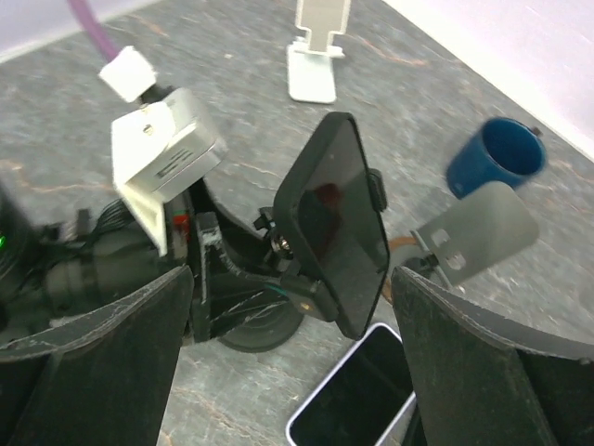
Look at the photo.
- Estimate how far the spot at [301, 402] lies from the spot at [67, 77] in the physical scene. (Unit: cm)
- Approximately 48.6 centimetres.
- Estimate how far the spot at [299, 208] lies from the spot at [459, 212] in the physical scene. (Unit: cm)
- Approximately 24.2 centimetres.
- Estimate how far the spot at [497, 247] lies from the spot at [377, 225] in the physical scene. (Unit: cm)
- Approximately 15.2 centimetres.
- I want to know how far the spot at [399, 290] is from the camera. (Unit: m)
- It's 0.136 metres away.
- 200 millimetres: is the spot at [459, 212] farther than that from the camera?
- yes
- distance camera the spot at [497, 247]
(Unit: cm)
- I'd say 33.2 centimetres.
